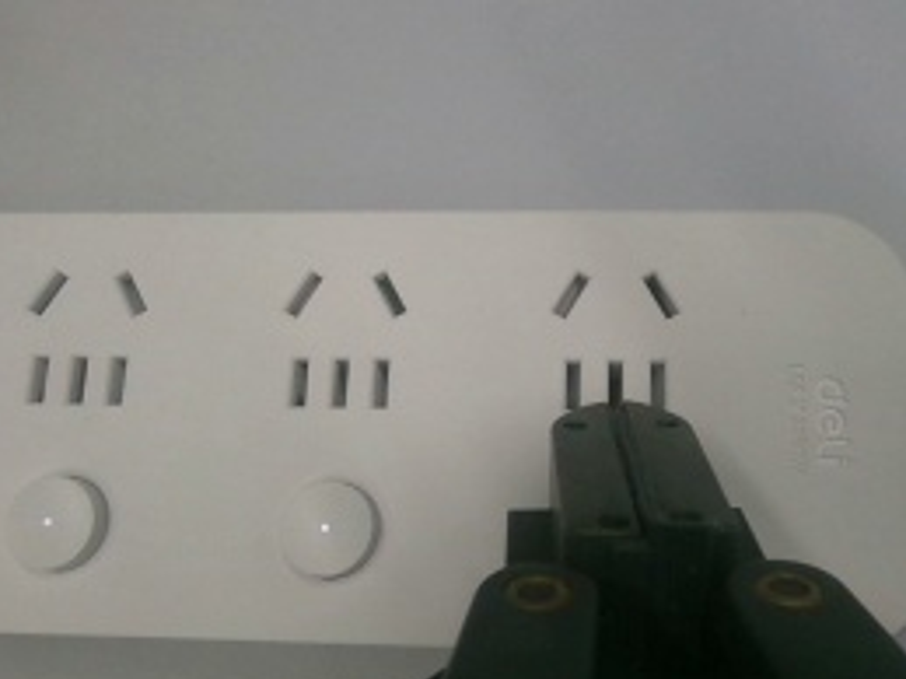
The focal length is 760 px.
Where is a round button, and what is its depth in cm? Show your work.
Location: (330, 526)
Endpoints: (332, 481), (332, 579)
Size in pixels = 579 - 481 = 98 px
Actual size: about 1.4 cm
Depth = focal length * actual size / size in pixels = 760 * 1.4 / 98 = 10.9 cm
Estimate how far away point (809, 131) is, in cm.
15.5
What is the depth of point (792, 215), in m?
0.12
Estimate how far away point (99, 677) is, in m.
0.14
